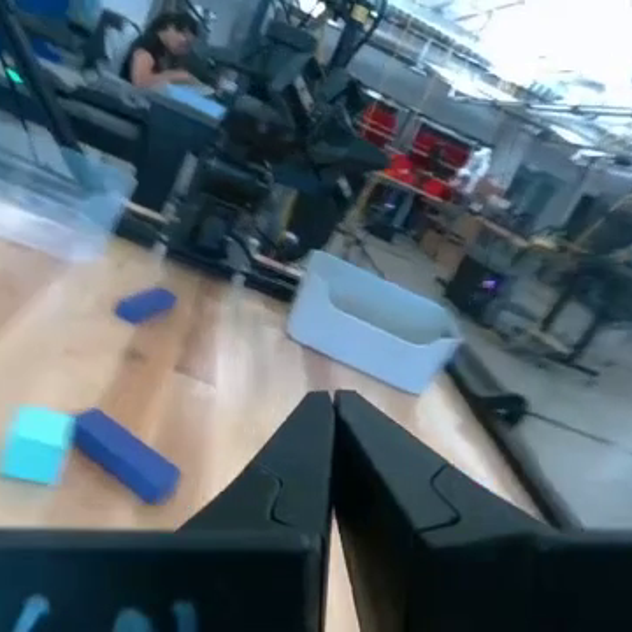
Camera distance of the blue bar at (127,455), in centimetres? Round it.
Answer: Somewhere near 34 centimetres.
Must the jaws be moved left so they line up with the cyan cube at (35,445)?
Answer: Yes.
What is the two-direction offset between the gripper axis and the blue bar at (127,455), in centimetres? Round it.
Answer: Correction is 10 centimetres to the left and 14 centimetres down.
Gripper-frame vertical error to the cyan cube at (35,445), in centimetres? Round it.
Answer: For the arm to point straight at the cyan cube at (35,445), its up/down shift in the end effector's frame is 11 centimetres down.
